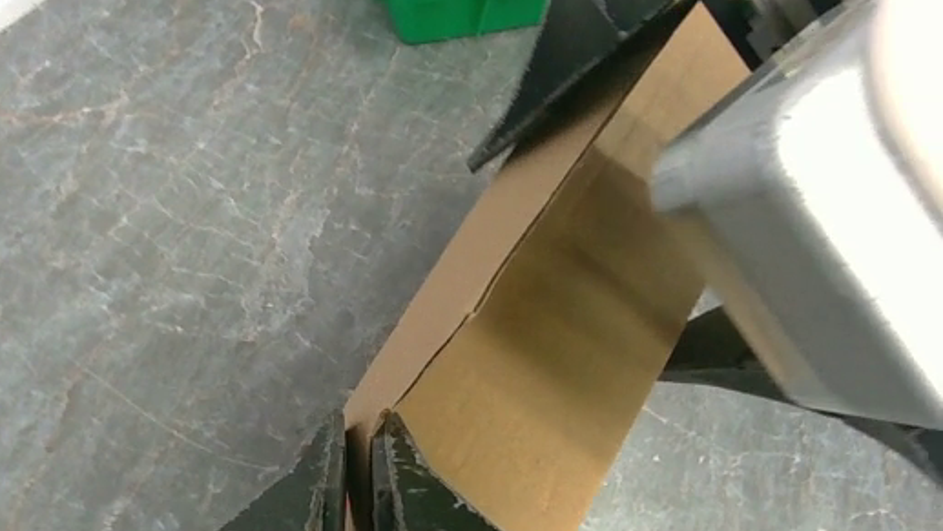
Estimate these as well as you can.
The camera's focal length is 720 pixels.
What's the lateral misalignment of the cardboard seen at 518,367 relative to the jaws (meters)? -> right 0.041 m
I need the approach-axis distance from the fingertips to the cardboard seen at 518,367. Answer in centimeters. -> 3.1 cm
